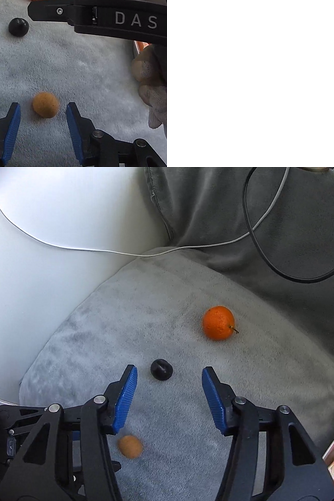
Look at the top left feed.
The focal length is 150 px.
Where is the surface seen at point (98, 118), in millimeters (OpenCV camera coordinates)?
(22, 47, 193)

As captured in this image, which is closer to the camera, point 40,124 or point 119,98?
point 40,124

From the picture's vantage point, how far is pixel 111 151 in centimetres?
7.1

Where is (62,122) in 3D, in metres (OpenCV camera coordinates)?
(-0.022, 0.043, 0.158)

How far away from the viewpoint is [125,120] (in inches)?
8.98

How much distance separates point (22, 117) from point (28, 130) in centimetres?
1.4

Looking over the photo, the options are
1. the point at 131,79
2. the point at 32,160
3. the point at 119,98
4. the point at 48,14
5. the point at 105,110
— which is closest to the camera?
the point at 48,14

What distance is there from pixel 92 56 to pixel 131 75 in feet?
0.33

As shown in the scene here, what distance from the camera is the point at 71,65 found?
7.55 inches

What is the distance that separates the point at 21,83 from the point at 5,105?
30 mm

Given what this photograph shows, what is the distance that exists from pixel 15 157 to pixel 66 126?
65 millimetres

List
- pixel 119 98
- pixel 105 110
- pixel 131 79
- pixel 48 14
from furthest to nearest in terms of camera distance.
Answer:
1. pixel 131 79
2. pixel 119 98
3. pixel 105 110
4. pixel 48 14

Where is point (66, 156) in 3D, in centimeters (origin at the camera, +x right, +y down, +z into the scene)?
(-1.4, 8.0, 14.6)

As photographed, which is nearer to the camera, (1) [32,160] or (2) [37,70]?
(1) [32,160]

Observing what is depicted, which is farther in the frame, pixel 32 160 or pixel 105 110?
pixel 105 110

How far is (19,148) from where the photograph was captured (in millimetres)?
119

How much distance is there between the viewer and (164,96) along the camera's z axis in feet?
0.34

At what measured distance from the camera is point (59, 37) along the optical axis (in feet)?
0.63

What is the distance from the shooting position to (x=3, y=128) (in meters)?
0.08

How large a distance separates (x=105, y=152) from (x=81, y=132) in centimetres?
2.2

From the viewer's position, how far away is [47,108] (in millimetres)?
136

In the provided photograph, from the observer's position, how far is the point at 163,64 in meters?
0.10

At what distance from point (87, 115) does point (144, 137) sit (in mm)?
146
